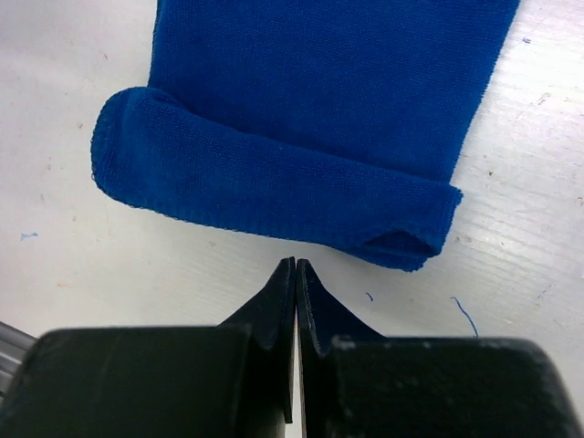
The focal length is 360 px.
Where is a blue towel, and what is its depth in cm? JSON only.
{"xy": [308, 120], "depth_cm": 15.0}
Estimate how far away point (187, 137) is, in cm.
14.4
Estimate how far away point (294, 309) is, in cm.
10.0
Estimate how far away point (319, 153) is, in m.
0.14
